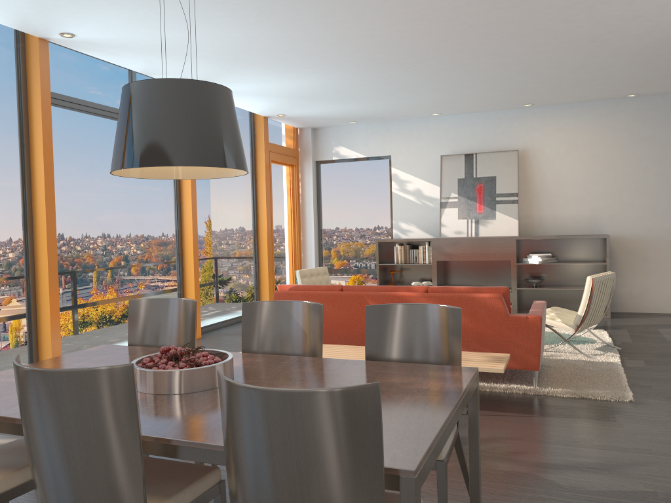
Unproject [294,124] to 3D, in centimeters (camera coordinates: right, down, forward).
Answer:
(-70, -207, 990)

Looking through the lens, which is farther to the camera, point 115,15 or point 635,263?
point 635,263

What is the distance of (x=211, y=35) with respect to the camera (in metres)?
5.29

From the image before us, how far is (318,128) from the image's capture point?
10317mm

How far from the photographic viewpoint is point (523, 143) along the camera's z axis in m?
9.05

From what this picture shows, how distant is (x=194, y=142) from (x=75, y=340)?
171 inches

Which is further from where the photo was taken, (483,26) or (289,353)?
(483,26)

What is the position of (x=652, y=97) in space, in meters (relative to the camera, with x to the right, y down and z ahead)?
(4.57, -2.14, 8.37)

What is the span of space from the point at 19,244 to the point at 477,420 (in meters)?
4.45

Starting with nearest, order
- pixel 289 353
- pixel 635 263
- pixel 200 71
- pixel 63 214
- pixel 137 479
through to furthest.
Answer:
pixel 137 479 → pixel 289 353 → pixel 63 214 → pixel 200 71 → pixel 635 263

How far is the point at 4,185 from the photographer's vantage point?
16.8ft

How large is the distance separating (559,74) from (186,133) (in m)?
6.08

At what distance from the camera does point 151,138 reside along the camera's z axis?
2.21 m

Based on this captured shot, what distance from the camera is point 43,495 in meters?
1.81

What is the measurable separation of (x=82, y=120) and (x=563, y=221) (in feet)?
22.3

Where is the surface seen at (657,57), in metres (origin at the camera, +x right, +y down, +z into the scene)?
(3.55, -2.09, 6.41)

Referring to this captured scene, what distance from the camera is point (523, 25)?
17.2 feet

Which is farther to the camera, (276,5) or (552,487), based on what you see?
(276,5)

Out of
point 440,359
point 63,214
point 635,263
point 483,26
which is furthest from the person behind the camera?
point 635,263

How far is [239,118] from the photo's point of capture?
8799mm

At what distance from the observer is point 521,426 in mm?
3866

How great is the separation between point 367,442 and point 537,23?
486 centimetres

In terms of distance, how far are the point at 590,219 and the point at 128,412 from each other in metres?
8.35
